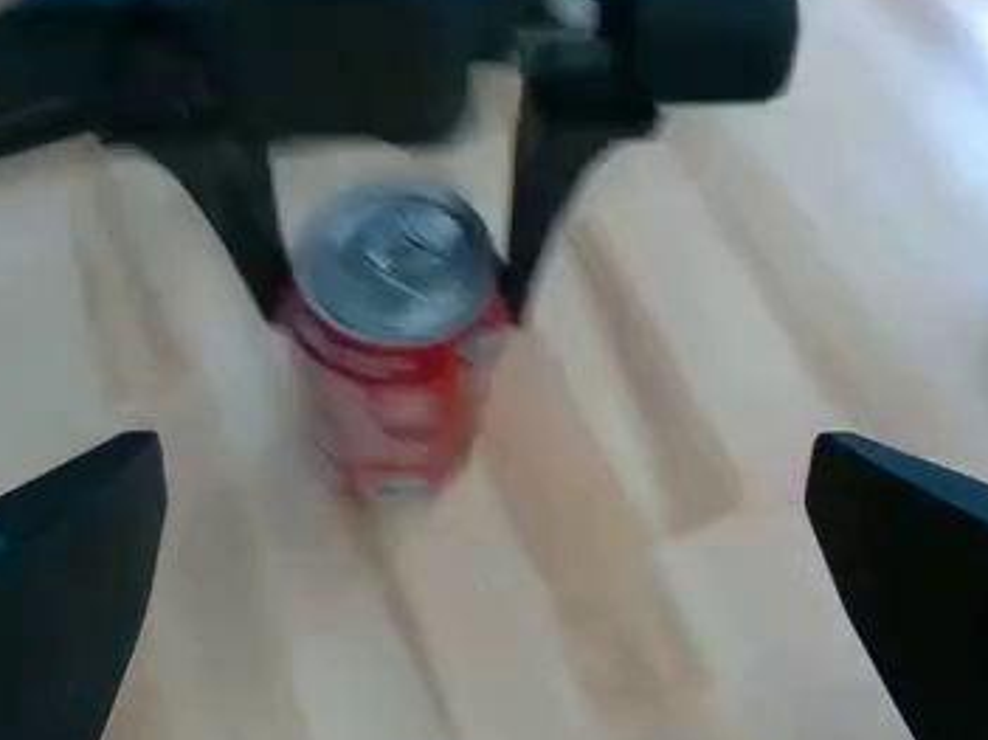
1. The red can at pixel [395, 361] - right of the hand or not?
nope
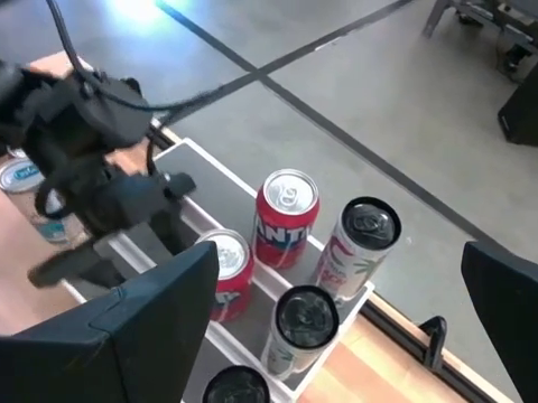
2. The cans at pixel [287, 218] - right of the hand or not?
nope
